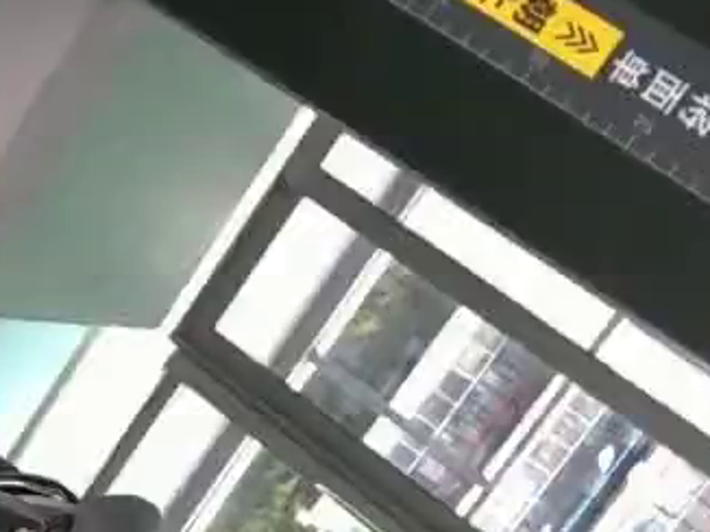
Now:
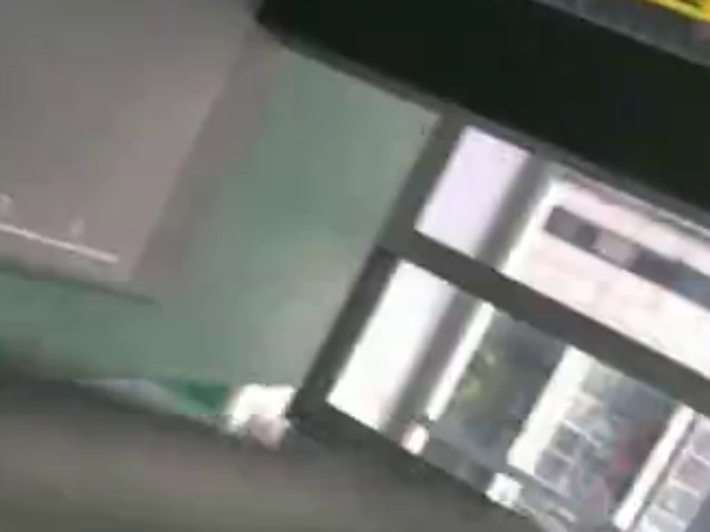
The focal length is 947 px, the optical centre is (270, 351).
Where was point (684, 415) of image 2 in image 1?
[561, 377]
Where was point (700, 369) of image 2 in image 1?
[576, 340]
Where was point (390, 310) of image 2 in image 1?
[288, 243]
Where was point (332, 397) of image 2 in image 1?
[220, 326]
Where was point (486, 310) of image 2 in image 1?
[383, 256]
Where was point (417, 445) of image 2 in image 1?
[301, 382]
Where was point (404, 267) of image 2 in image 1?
[305, 203]
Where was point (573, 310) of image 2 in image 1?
[468, 270]
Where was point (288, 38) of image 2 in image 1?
out of view
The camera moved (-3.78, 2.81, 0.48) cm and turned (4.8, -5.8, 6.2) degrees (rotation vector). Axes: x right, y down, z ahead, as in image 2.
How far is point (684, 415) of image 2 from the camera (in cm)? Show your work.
Match in image 1: (561, 377)
Lens distortion: small
With the camera's turn undone = (561, 377) rotated by (-4.8, 5.8, -6.2) degrees = (677, 421)
Parallax in x = 677 − 684 = -7 px, too small to triangulate
Estimated depth ≈ 260.5 cm
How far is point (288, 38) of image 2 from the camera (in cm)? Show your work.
Match in image 1: out of view, so can't triangulate
Estimated depth ≈ 46.4 cm
